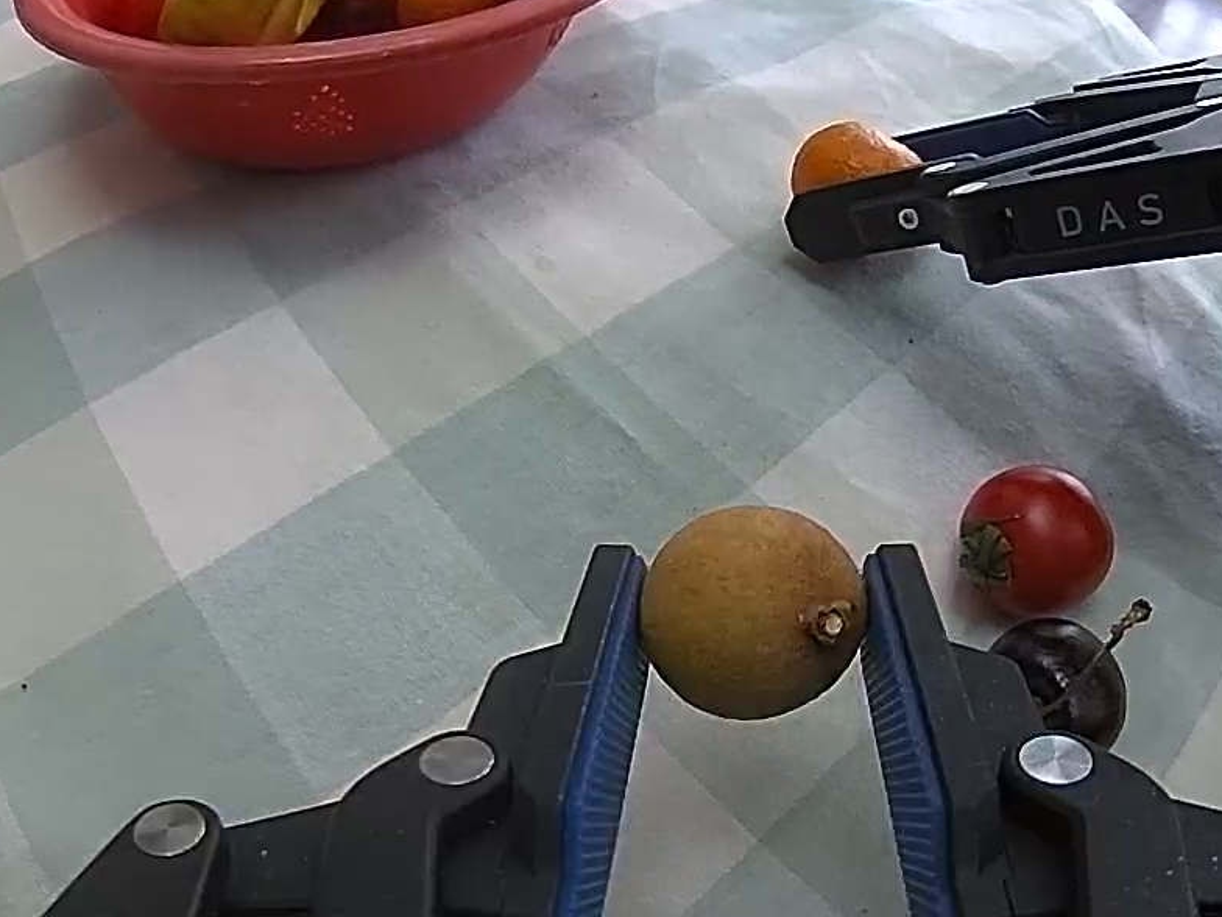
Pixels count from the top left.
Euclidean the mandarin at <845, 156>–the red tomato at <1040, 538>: 4.4 inches
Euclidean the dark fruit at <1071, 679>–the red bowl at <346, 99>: 7.8 inches
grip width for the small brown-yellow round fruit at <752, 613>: 1.0 inches
